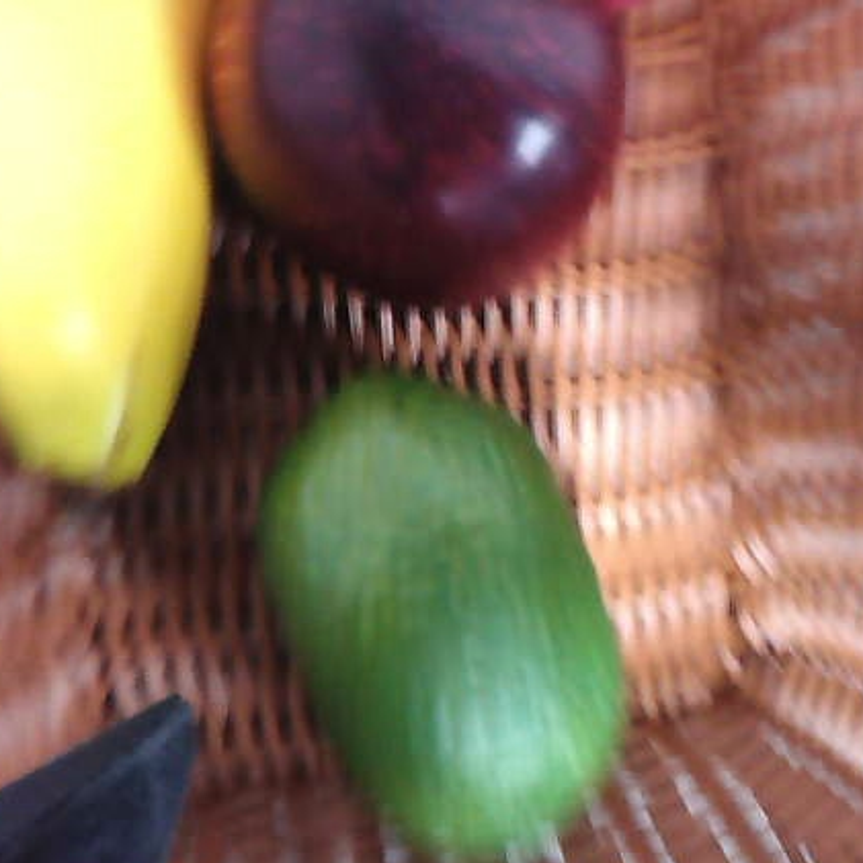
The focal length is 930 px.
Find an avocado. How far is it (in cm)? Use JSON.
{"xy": [433, 585], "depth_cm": 14.0}
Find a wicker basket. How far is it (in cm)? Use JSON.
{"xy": [779, 370], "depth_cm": 18.6}
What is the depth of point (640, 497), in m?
0.201
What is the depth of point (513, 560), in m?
0.145
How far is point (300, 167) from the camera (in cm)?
13.6
